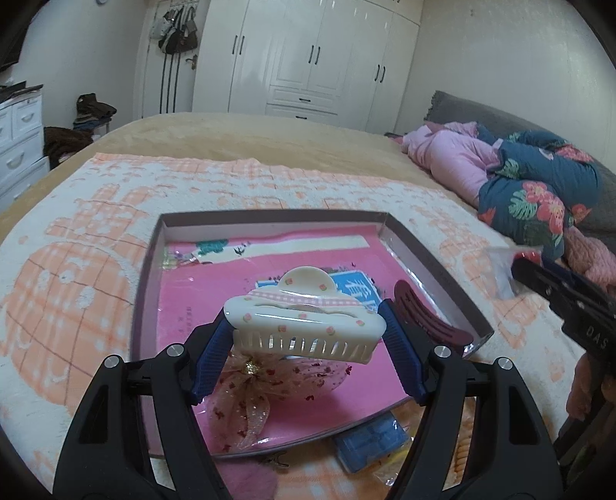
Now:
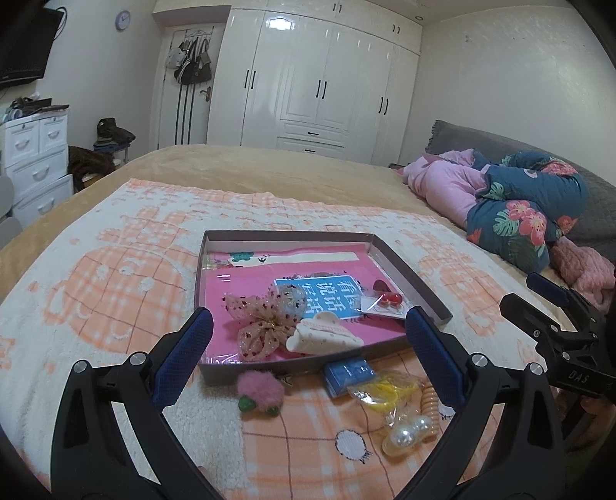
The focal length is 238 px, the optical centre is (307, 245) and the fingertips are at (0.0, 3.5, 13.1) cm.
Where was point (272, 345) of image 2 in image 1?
[258, 415]
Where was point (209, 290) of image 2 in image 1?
[163, 303]
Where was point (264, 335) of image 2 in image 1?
[245, 397]
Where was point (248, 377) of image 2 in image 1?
[227, 470]
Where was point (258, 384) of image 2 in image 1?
[239, 482]
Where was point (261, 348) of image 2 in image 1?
[243, 425]
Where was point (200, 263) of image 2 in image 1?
[149, 260]
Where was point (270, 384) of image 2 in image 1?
[256, 482]
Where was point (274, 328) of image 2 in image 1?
[259, 376]
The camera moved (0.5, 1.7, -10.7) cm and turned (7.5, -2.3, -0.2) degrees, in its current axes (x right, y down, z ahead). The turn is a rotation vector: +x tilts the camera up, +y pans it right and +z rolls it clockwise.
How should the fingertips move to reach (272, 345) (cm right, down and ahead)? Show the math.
Same point in image 1: (258, 415)
Lens distortion: too large to triangulate
Depth ≈ 20.3 cm
Right of the camera ≈ -3.2 cm
Down from the camera ≈ 9.2 cm
From the fingertips = (right, down, depth) - fingertips = (-3.2, 9.2, 20.3) - (0.0, 3.5, 13.1) = (-3.2, 5.7, 7.2) cm
If I closed now, would that point be between the fingertips? no
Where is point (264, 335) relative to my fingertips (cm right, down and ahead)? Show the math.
Same point in image 1: (245, 397)
Lens distortion: too large to triangulate
Depth ≈ 21.4 cm
Right of the camera ≈ -4.1 cm
Down from the camera ≈ 8.7 cm
From the fingertips = (right, down, depth) - fingertips = (-4.1, 8.7, 21.4) - (0.0, 3.5, 13.1) = (-4.1, 5.2, 8.3) cm
If I closed now, would that point be between the fingertips? no
